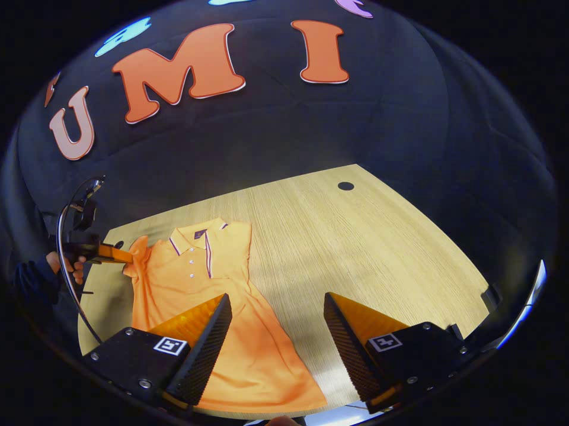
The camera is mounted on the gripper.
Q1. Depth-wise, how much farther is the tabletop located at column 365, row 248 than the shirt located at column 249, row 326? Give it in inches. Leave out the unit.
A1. 4.3

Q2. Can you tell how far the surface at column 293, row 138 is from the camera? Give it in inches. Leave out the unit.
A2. 21.8

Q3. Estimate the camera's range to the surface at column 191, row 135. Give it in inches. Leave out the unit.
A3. 17.8

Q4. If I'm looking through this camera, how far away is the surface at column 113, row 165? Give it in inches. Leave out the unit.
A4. 16.2

